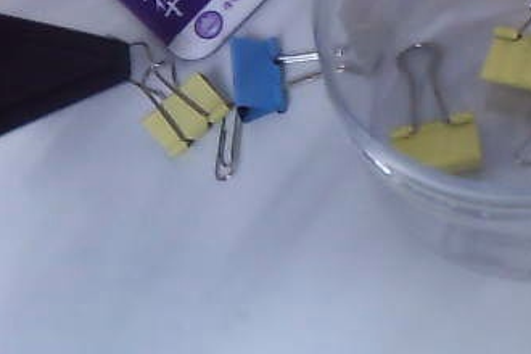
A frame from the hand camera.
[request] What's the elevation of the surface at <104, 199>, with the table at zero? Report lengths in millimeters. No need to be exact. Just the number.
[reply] 0
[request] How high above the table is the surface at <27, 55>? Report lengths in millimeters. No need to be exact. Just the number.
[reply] 60
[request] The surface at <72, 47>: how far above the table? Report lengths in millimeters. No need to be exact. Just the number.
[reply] 53
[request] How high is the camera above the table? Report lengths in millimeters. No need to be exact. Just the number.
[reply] 209
